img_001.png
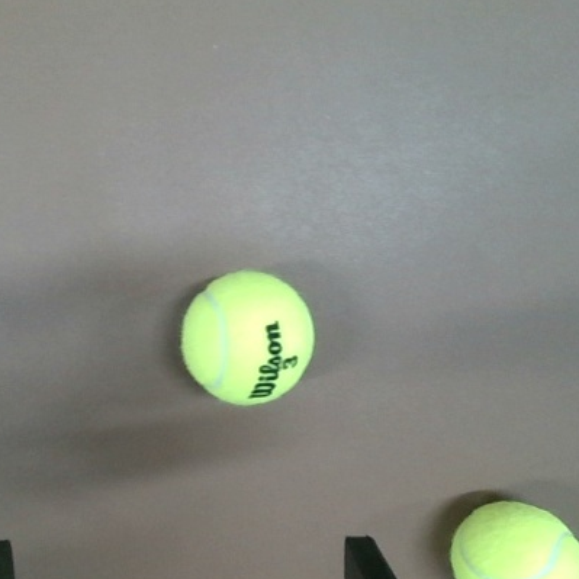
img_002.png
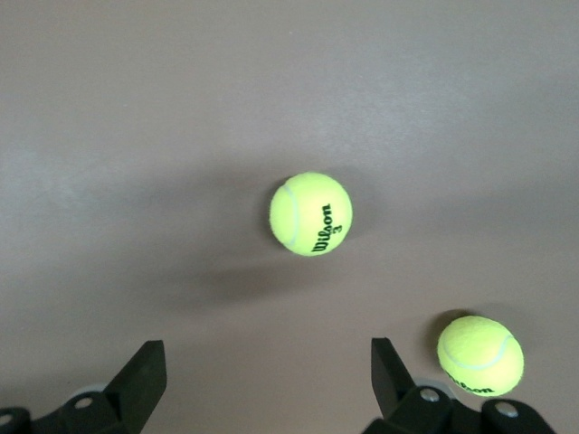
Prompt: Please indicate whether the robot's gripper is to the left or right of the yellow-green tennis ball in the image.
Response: left

